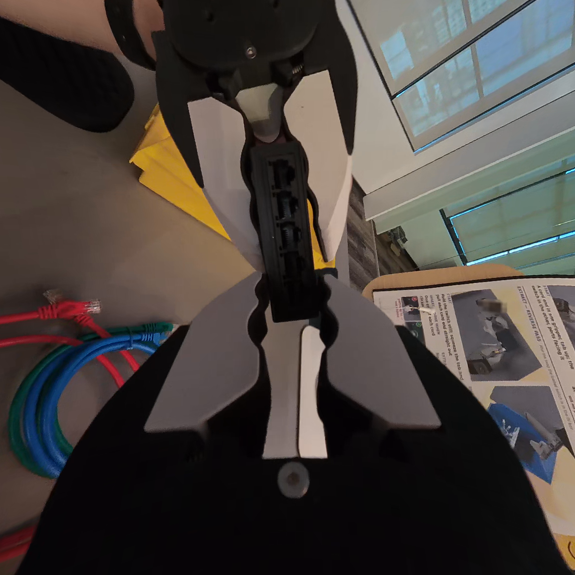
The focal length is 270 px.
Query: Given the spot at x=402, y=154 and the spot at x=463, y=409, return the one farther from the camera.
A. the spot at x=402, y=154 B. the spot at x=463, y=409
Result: A
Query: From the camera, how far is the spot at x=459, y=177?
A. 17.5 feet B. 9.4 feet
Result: B
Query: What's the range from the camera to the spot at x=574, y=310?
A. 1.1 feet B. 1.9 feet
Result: A
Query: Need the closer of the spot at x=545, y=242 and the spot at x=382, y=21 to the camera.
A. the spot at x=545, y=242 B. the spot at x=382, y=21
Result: B
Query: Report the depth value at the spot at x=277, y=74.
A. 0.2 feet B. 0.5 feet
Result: B
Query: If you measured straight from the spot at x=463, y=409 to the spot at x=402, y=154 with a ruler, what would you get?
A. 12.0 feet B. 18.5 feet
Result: A
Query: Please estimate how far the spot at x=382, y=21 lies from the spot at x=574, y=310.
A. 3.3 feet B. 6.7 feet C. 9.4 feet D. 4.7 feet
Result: C
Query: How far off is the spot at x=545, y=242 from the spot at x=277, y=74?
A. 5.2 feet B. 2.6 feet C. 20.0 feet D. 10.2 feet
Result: C
